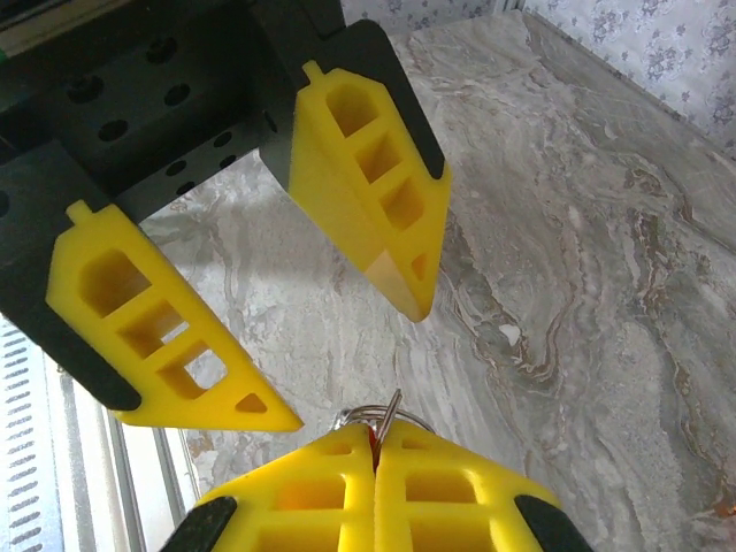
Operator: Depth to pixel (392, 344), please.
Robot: 40.4 centimeters
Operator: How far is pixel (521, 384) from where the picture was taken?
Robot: 38.6 centimeters
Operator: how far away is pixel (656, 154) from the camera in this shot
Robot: 57.4 centimeters
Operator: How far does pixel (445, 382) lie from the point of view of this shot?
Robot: 38.5 centimeters
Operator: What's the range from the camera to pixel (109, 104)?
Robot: 9.1 centimeters
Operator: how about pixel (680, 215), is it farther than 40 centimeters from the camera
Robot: yes
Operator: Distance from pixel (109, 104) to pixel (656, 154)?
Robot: 65.4 centimeters
